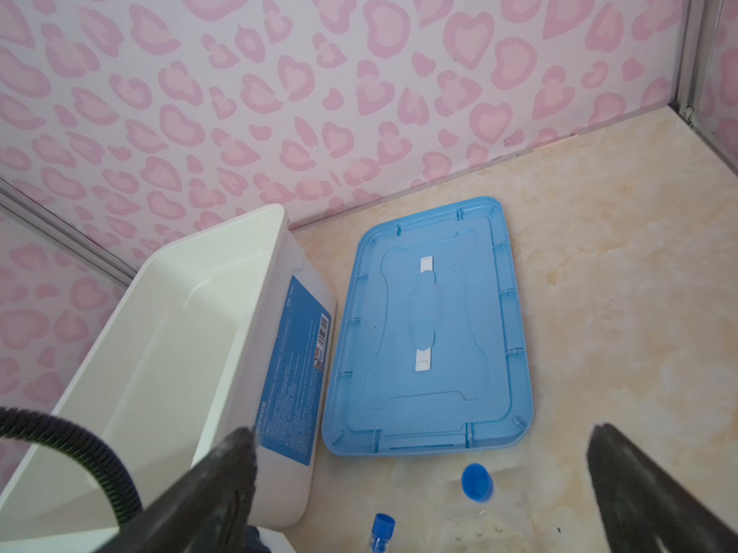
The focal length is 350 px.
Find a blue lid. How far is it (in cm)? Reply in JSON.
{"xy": [429, 389], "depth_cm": 39.9}
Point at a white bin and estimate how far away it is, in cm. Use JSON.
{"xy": [166, 384], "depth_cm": 45.6}
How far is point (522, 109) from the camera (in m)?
0.58
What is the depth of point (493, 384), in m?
0.38
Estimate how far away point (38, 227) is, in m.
0.71
